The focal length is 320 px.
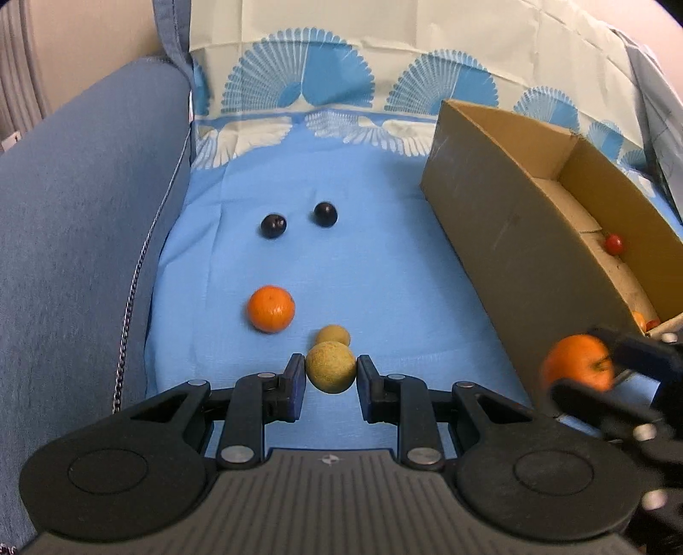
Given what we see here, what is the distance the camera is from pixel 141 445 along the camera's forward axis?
0.182 feet

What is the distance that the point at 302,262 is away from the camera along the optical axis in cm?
31.3

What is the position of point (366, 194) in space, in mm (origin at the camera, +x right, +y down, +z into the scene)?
(42, -115, 393)

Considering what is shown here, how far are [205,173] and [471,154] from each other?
358 millimetres

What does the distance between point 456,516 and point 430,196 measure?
394mm

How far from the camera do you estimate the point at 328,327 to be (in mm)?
245

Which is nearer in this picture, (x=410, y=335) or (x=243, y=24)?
(x=410, y=335)

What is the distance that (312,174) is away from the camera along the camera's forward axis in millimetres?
409

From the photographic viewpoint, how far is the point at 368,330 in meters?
0.27

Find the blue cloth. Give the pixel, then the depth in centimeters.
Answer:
(383, 265), 32.1 centimeters

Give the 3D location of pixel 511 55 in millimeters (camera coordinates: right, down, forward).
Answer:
(387, -499, 471)

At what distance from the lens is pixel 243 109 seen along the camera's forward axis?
480 millimetres

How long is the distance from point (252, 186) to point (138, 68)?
11.77 inches

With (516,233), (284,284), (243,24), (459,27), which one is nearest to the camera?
(516,233)

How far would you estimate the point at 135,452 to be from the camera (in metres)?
0.05

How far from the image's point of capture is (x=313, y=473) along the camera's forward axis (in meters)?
0.06

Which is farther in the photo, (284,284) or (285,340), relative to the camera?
(284,284)

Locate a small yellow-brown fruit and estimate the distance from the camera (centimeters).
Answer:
(331, 369), 13.3 centimeters

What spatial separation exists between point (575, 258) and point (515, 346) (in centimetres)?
10.3
